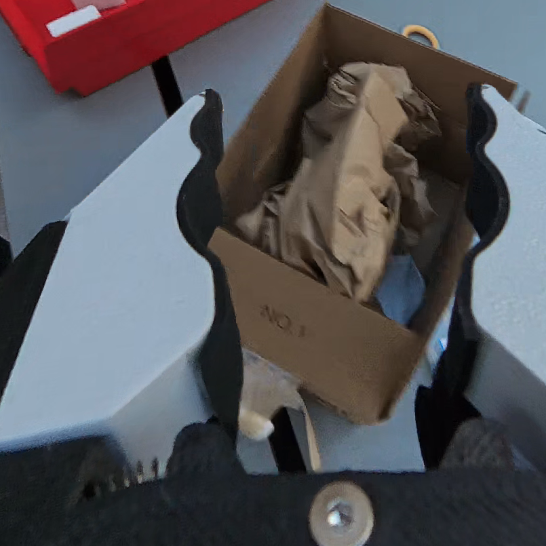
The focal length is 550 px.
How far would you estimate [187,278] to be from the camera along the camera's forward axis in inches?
3.34

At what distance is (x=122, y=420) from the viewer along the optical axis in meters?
0.071

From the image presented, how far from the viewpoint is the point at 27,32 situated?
20.80 inches

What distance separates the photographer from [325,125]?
416 mm

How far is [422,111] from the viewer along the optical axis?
400 mm

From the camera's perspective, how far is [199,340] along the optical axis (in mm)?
77
